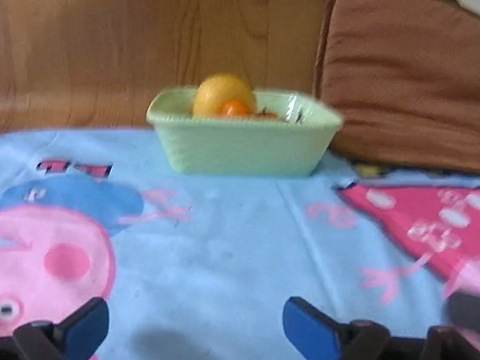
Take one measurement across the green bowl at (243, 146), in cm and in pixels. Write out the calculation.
Real size ~ 14.8 cm
Edges: (155, 128), (334, 134)
Size in the image = sqrt((334 - 155)**2 + (134 - 128)**2) = 179 px
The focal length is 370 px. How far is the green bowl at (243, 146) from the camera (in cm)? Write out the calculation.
Distance = focal length * real size / size in the image = 370 * 14.8 / 179 = 30.6 cm
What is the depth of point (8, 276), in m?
0.191
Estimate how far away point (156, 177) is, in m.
0.305
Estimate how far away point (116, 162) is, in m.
0.336
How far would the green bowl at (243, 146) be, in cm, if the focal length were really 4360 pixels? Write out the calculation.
Distance = focal length * real size / size in the image = 4360 * 14.8 / 179 = 360.5 cm
